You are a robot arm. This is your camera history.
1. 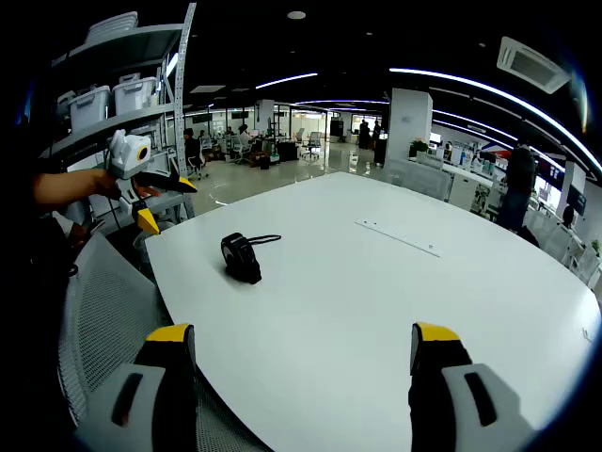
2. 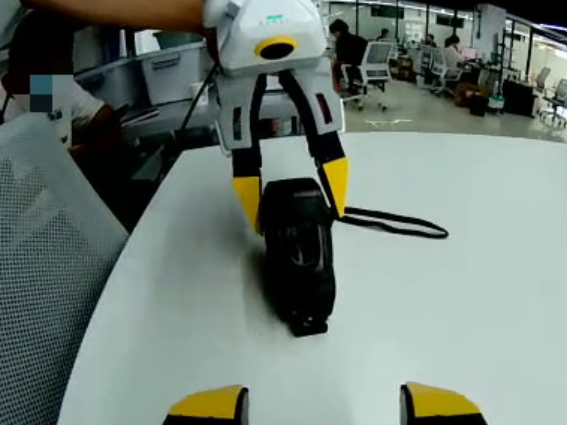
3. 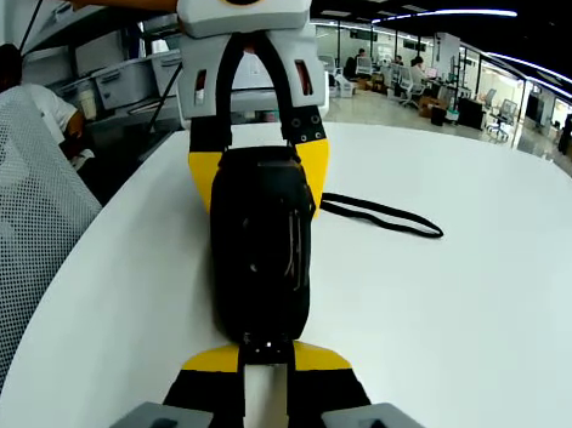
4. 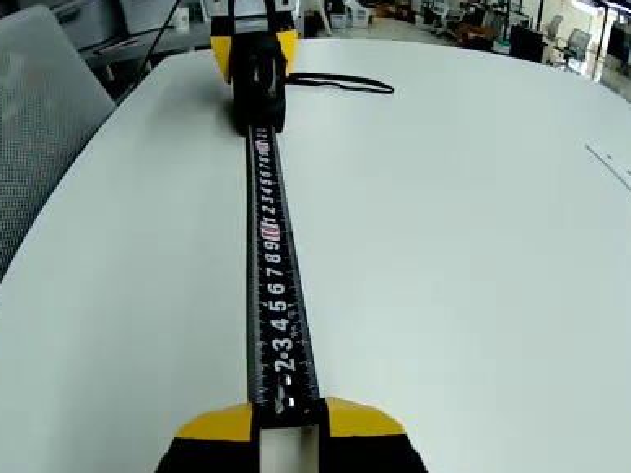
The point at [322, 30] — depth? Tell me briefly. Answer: 3606 mm or so.
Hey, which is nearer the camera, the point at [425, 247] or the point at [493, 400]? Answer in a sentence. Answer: I'd say the point at [493, 400].
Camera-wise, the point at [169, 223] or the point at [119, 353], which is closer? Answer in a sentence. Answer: It's the point at [119, 353].
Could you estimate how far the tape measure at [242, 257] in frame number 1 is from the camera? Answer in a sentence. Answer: It's roughly 370 mm from the lens.
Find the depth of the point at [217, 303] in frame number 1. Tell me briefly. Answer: Estimated at 337 mm.
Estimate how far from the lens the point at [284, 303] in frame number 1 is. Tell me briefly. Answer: Roughly 349 mm from the viewpoint.
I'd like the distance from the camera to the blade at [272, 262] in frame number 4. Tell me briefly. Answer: Estimated at 170 mm.
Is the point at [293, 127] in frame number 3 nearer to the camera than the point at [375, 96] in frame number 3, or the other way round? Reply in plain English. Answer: The point at [293, 127] in frame number 3, by the look of it.
